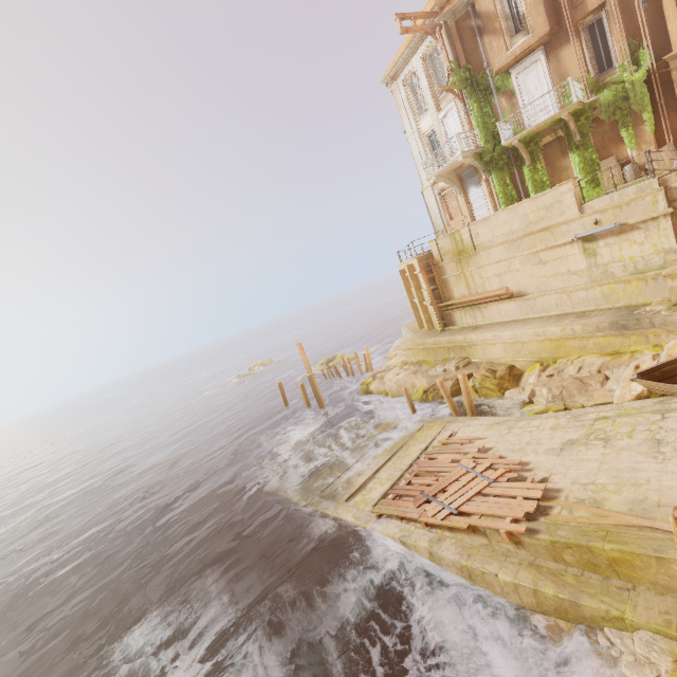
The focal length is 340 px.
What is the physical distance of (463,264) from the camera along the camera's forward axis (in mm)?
19641

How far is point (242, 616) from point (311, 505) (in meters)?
4.09

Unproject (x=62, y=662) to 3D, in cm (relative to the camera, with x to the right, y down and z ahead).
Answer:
(-971, 1143, 1193)

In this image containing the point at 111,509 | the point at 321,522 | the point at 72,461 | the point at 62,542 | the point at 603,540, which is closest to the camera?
the point at 603,540

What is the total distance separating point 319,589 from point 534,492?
715 centimetres

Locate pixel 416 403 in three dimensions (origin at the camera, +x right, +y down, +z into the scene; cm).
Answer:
(466, 390, 2028)

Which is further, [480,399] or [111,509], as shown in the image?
[111,509]

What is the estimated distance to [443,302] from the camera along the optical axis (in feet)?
70.7

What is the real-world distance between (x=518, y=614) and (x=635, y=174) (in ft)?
63.5

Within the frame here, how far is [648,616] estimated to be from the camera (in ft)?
19.2

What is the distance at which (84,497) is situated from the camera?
29109 mm

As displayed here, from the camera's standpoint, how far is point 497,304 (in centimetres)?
1859

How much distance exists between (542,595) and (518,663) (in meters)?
1.39

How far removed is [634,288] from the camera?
44.5 feet

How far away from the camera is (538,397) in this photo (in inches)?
568

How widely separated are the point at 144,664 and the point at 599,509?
13.4 metres

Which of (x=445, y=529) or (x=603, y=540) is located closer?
(x=603, y=540)

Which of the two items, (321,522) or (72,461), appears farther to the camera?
(72,461)

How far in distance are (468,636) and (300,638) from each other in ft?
14.9

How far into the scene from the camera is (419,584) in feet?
31.0

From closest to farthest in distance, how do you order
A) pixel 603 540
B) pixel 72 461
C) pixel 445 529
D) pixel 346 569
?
pixel 603 540
pixel 445 529
pixel 346 569
pixel 72 461

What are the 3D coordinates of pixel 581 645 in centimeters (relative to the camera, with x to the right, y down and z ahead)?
(460, 583, 642)

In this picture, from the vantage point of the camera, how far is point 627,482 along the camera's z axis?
7.71 m
